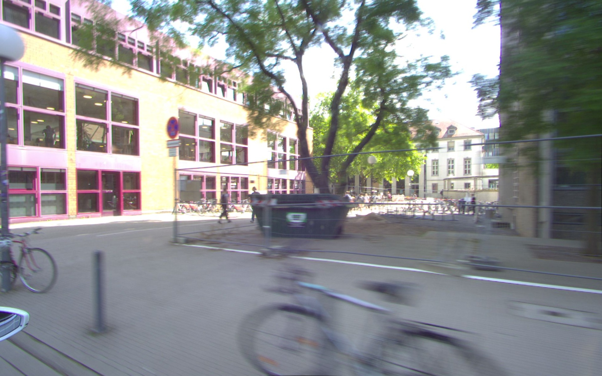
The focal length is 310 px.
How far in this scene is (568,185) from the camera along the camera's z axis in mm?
10657

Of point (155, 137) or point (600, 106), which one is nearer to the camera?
point (600, 106)

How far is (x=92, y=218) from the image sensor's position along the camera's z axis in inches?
663

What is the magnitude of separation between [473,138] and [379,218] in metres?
53.3

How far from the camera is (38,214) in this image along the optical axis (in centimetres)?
1574

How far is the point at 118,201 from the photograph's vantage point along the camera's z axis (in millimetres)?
19258

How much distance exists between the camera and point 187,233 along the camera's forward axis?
10429 mm

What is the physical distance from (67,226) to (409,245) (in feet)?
46.0

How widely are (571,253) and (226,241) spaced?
8.11 meters

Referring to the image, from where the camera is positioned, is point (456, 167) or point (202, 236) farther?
point (456, 167)

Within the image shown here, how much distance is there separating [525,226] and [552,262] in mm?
9670

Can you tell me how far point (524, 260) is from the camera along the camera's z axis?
5746 millimetres

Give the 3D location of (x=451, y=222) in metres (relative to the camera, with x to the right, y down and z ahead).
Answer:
(9.77, 1.79, 20.04)

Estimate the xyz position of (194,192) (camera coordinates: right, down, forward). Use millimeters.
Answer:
(-3197, -27, 9191)

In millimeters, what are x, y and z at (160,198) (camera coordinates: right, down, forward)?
(-9856, 303, 21455)

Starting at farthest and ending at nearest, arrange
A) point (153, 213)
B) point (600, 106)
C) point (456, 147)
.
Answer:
point (456, 147), point (153, 213), point (600, 106)

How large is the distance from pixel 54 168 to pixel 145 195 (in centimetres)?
527

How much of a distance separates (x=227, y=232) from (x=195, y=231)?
4.52ft

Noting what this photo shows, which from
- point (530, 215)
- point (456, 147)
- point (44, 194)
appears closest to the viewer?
point (530, 215)

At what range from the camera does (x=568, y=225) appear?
1054 cm

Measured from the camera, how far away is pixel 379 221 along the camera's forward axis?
17472 mm

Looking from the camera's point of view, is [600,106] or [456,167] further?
[456,167]

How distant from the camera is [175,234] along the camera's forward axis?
33.2 feet
